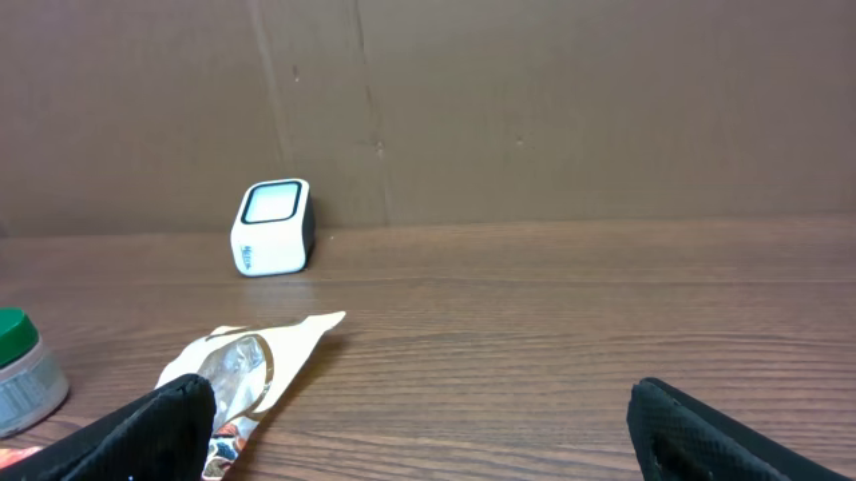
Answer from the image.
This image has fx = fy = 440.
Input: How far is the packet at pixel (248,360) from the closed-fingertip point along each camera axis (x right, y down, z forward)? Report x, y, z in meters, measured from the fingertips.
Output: (-0.137, 0.060, 0.242)
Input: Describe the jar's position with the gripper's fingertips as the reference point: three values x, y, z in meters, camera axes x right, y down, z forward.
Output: (-0.309, 0.081, 0.246)
